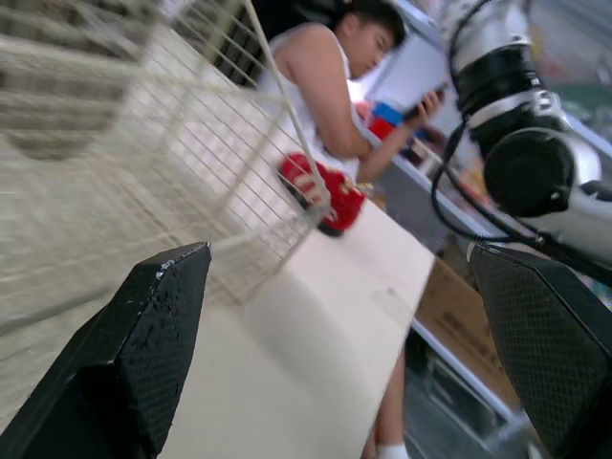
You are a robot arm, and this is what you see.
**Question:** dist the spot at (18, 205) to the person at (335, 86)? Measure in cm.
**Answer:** 85.3 cm.

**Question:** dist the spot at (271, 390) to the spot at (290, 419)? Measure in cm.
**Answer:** 2.2 cm.

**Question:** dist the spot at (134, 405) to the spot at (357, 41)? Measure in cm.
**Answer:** 118.9 cm.

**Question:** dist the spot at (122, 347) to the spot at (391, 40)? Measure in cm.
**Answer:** 122.9 cm.

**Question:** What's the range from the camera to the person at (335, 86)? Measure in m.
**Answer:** 0.974 m.

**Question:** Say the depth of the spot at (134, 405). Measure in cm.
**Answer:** 6.1 cm.

